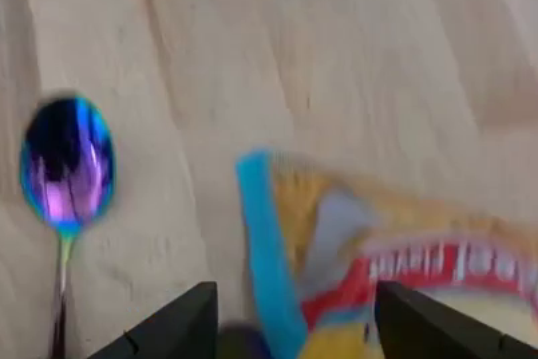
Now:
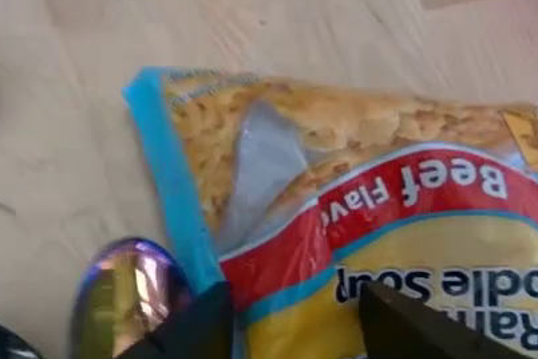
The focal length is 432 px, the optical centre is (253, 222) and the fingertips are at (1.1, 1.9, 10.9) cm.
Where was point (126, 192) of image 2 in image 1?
[221, 272]
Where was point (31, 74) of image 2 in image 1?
[154, 162]
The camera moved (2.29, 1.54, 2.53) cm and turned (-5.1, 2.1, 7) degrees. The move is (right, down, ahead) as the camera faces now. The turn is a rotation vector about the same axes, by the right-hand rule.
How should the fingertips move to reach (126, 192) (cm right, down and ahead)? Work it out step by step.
Match in image 1: (221, 272)
Lens distortion: small
With the camera's turn undone = (221, 272) rotated by (5.1, -2.1, -7) degrees = (209, 238)
Disparity in x = 209 − 126 = 83 px
Pixels from centre = 209 − 253 = -44 px
Depth = (focal length × move right − pixels from centre × move ahead) / disparity = (432 × 2.29 − (-44) × 2.53) / 83 = (989.28 − (-111.32)) / 83 = 1100.6 / 83 = 13.3 cm
Right of the camera = (x − centre x) × depth / focal length = (126 − 253) × 13.3 / 432 = -3.9 cm
Down from the camera = (y − centre y) × depth / focal length = (192 − 222) × 13.3 / 432 = -0.9 cm
From the fingertips = (right, down, depth) − fingertips = (-3.9, -0.9, 13.3) − (1.1, 1.9, 10.9) = (-5.0, -2.8, 2.4) cm
Between the fingers? no
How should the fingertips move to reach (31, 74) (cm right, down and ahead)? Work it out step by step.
Match in image 1: (154, 162)
Lens distortion: small
With the camera's turn undone = (154, 162) rotated by (5.1, -2.1, -7) degrees = (126, 135)
Disparity in x = 126 − 31 = 95 px
Pixels from centre = 126 − 253 = -127 px
Depth = (focal length × move right − pixels from centre × move ahead) / disparity = (432 × 2.29 − (-127) × 2.53) / 95 = (989.28 − (-321.31)) / 95 = 1310.59 / 95 = 13.8 cm
Right of the camera = (x − centre x) × depth / focal length = (31 − 253) × 13.8 / 432 = -7.1 cm
Down from the camera = (y − centre y) × depth / focal length = (74 − 222) × 13.8 / 432 = -4.7 cm
From the fingertips = (right, down, depth) − fingertips = (-7.1, -4.7, 13.8) − (1.1, 1.9, 10.9) = (-8.2, -6.6, 2.9) cm
Between the fingers? no
